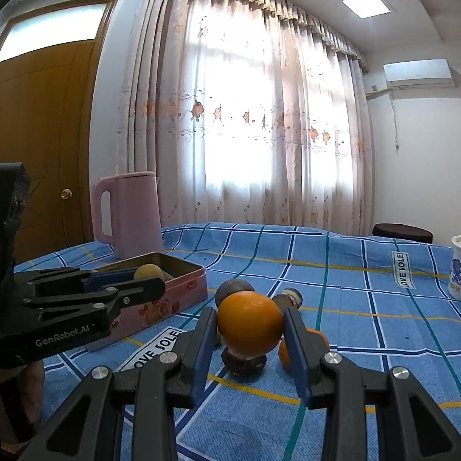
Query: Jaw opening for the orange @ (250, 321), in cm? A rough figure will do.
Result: 3
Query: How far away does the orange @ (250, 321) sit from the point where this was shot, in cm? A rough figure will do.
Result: 11
